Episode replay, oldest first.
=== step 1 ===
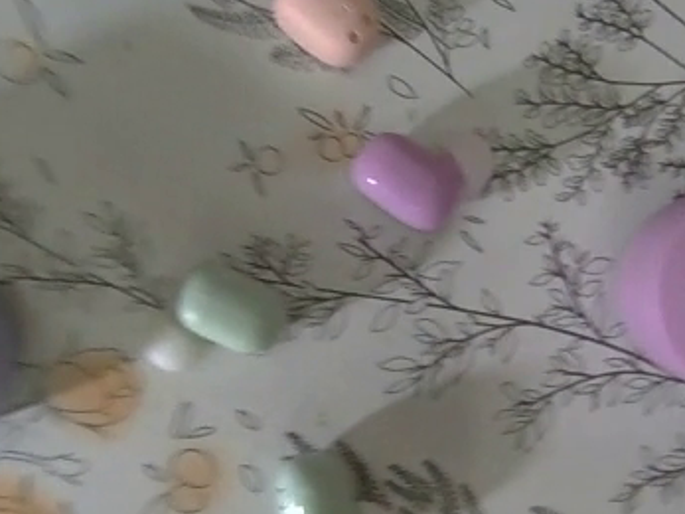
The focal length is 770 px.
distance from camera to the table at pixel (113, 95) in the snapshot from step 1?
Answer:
15.5 cm
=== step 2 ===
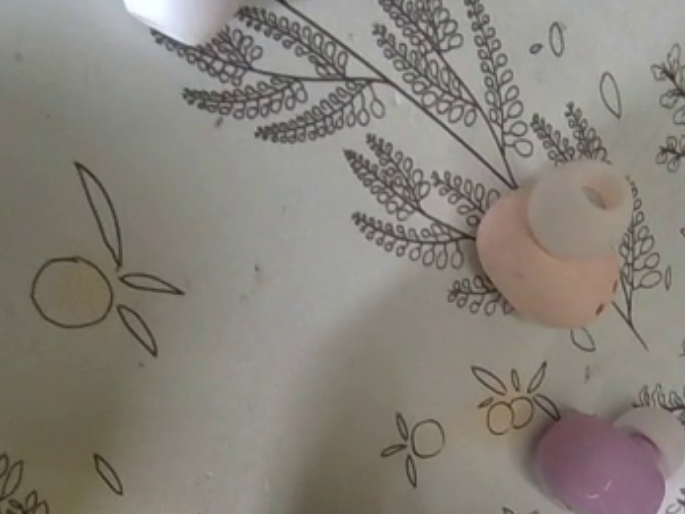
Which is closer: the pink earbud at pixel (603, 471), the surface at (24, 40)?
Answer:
the surface at (24, 40)
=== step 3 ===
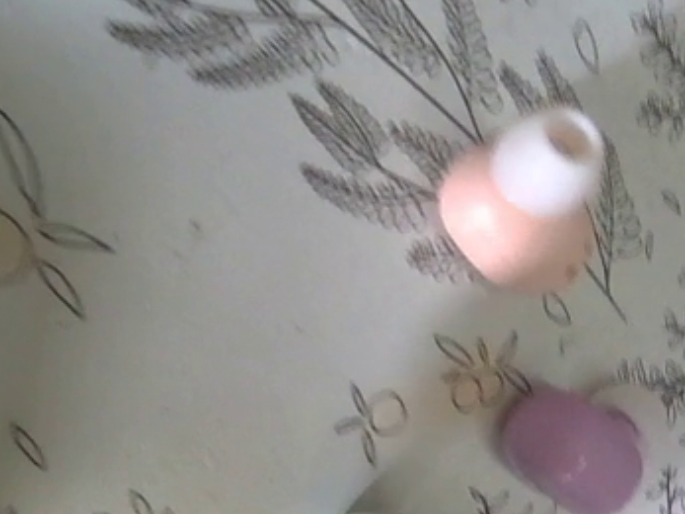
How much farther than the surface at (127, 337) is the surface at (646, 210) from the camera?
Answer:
3.4 cm
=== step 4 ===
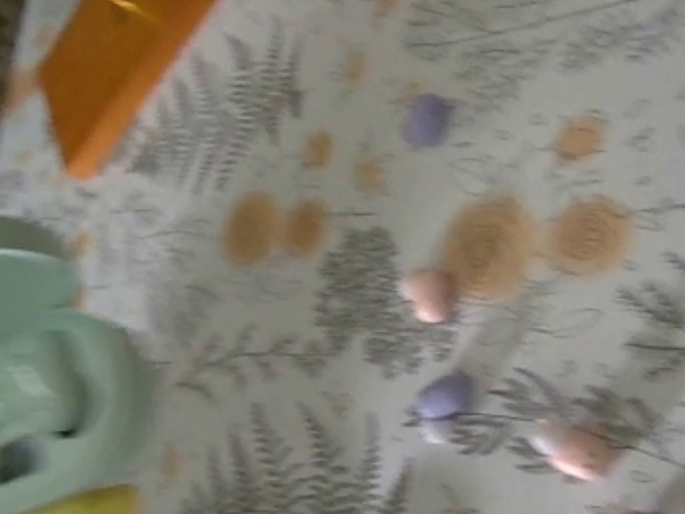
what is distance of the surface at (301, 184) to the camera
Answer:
38.7 cm
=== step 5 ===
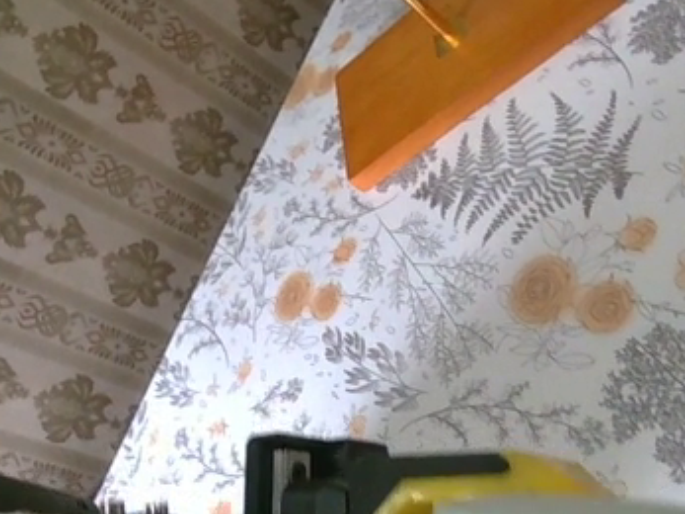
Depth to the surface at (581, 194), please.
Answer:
41.9 cm
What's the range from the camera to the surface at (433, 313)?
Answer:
46.3 cm
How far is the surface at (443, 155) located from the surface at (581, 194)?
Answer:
12.1 cm
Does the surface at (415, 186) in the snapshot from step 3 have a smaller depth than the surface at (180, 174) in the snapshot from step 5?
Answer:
yes
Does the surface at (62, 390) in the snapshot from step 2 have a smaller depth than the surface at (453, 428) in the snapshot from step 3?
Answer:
yes
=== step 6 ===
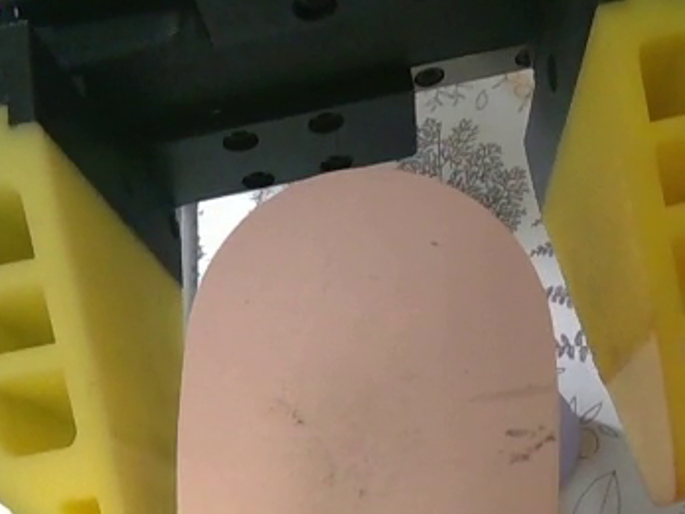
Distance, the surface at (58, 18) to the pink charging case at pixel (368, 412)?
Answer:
8.0 cm
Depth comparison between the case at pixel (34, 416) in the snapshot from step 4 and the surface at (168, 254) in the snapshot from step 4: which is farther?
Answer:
the surface at (168, 254) in the snapshot from step 4
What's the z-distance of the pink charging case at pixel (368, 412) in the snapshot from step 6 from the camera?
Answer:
7.8 cm
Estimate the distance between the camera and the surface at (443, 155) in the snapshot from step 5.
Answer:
51.7 cm
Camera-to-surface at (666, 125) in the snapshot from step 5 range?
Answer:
39.9 cm
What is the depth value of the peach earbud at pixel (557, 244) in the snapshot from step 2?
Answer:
9.5 cm
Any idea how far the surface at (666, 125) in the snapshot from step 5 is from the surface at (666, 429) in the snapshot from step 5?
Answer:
16.1 cm
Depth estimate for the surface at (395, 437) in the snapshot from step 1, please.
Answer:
15.9 cm
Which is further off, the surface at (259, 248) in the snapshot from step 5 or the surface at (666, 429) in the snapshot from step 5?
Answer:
the surface at (259, 248) in the snapshot from step 5
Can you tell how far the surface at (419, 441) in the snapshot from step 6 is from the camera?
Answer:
7.7 cm
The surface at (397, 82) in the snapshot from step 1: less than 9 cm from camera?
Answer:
no
